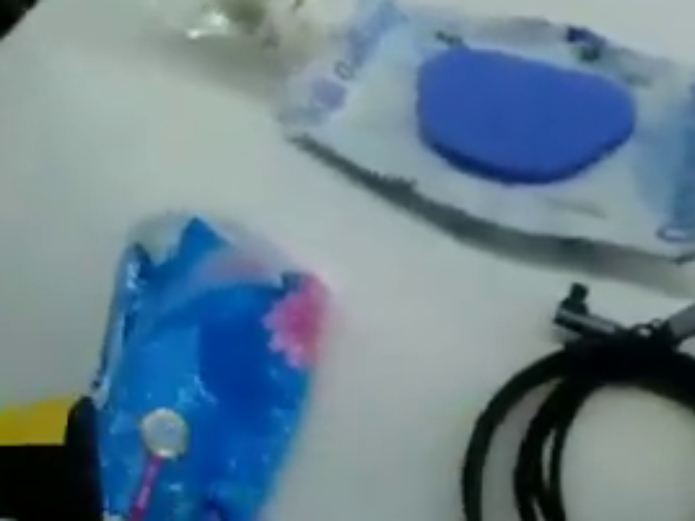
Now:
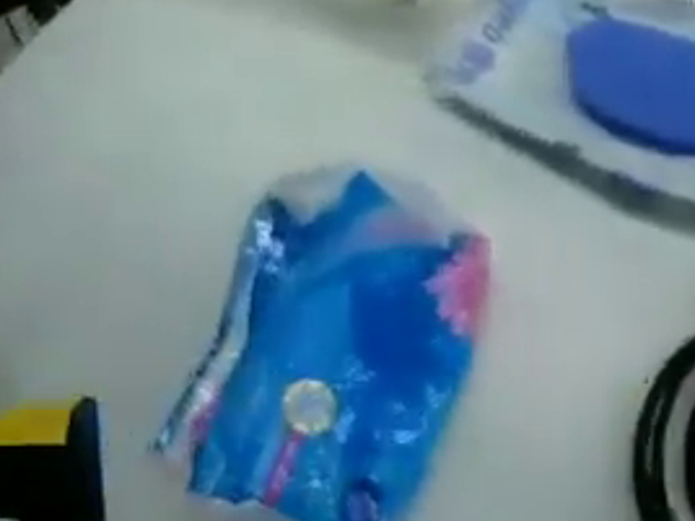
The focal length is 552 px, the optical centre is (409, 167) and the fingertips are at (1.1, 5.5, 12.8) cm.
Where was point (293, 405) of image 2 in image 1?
[151, 432]
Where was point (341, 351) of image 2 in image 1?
[190, 383]
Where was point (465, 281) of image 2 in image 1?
[297, 317]
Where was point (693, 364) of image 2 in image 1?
[524, 393]
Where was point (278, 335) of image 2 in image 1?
[137, 369]
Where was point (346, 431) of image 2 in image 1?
[197, 456]
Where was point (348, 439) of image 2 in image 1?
[199, 463]
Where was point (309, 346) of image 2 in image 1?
[163, 378]
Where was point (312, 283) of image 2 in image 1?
[162, 322]
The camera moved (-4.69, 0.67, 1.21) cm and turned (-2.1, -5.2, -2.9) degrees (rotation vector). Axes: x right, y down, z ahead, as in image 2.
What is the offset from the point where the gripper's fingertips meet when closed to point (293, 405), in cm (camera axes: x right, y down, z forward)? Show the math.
Match in image 1: (151, 432)
Lens distortion: too large to triangulate
Depth by eye ~ 17.6 cm
Right of the camera ~ -4.1 cm
Down from the camera ~ 8.3 cm
From the fingertips = (right, down, depth) - fingertips = (-4.1, 8.3, 17.6) - (1.1, 5.5, 12.8) = (-5.2, 2.8, 4.8) cm
Would the fingertips close on that exact spot? no
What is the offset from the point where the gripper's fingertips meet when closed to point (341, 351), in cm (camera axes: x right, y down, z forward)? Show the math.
Match in image 1: (190, 383)
Lens distortion: too large to triangulate
Depth by eye ~ 18.7 cm
Right of the camera ~ -2.4 cm
Down from the camera ~ 6.5 cm
From the fingertips = (right, down, depth) - fingertips = (-2.4, 6.5, 18.7) - (1.1, 5.5, 12.8) = (-3.5, 1.0, 5.9) cm
Would the fingertips close on that exact spot? no
